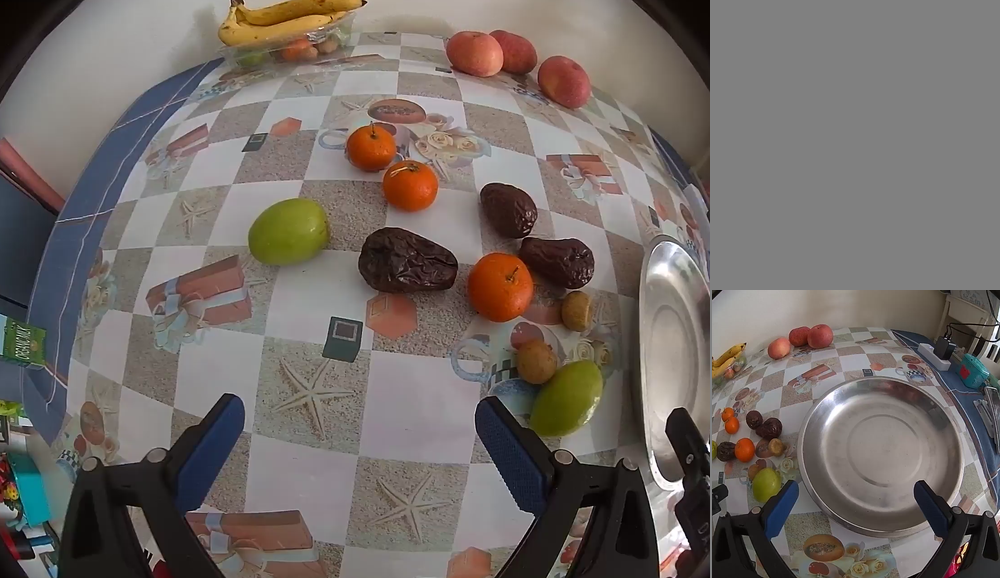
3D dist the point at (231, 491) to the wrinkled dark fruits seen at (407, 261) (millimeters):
180
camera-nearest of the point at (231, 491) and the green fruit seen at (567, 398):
green fruit seen at (567, 398)
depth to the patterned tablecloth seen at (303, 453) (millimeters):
139
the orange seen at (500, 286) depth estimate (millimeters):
133
